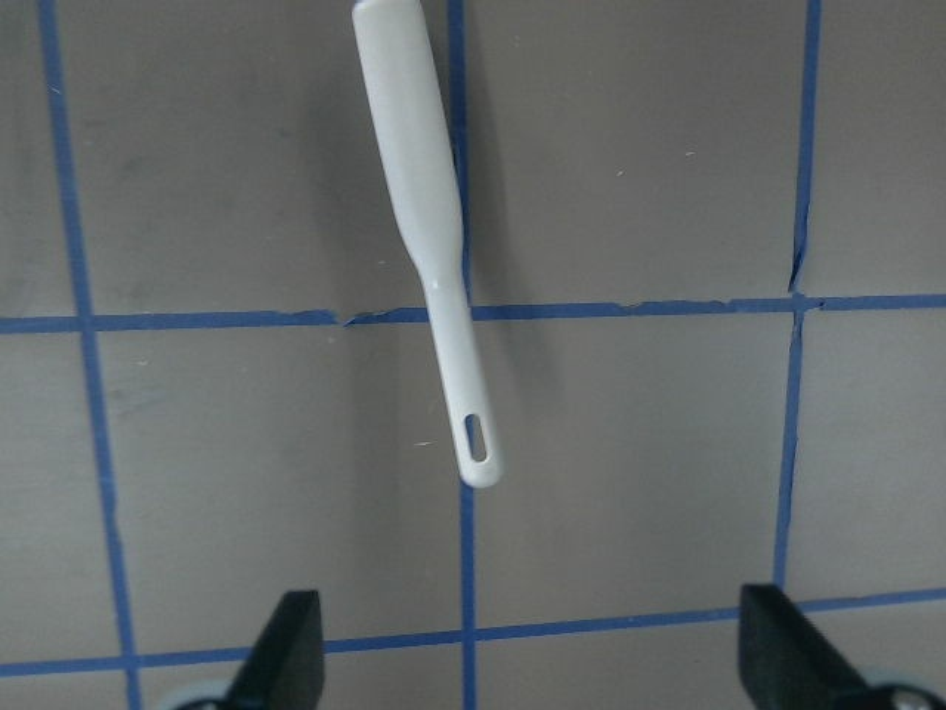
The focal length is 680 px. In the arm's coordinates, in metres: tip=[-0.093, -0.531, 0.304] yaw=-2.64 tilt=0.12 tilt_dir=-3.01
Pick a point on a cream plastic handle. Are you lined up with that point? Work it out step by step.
Cream plastic handle: at (392, 37)
Where the gripper would land: (453, 403)
Offset right in the picture ≈ -0.028 m
Offset up in the picture ≈ 0.199 m
Picture right, in the arm's axes = (cos(yaw), sin(yaw)) = (cos(-2.64), sin(-2.64)) = (-0.877, -0.481)
Picture up, in the arm's axes = (-sin(yaw), cos(yaw)) = (0.481, -0.877)
Move = offset right × picture right + offset up × picture up = -0.028 × (-0.877, -0.481) + 0.199 × (0.481, -0.877) = (0.120, -0.161) m
New position = tip + move = (-0.093, -0.531) + (0.120, -0.161) = (0.027, -0.692) m
Distance to move = √(0.120² + (-0.161)²) = 0.201 m
Lined up (within 0.02 m)? 0.201 ≥ 0.02, so no
